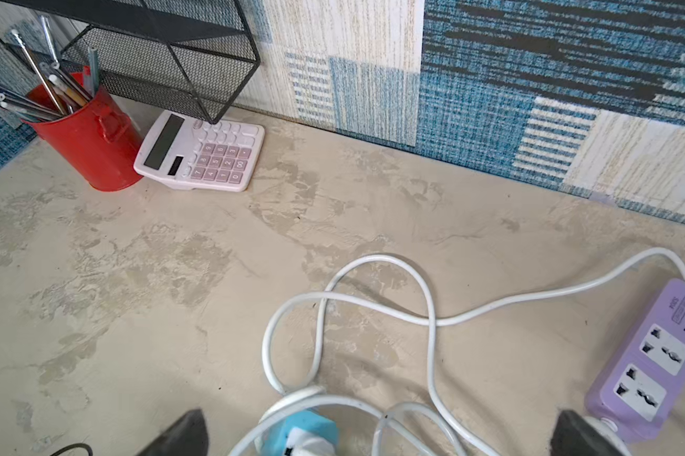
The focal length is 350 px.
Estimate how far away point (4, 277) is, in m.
0.439
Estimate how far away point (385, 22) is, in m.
0.419
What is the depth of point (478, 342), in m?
0.374
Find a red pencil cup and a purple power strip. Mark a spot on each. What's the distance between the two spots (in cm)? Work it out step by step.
Red pencil cup: at (94, 137), depth ≈ 44.3 cm
Purple power strip: at (636, 388), depth ≈ 31.6 cm
Offset in the image plane ≈ 63.5 cm
Depth offset = 44.3 − 31.6 = 12.7 cm
Straight-line distance = √(offset in the image plane² + depth offset²) = √(63.5² + 12.7²) = 64.8 cm
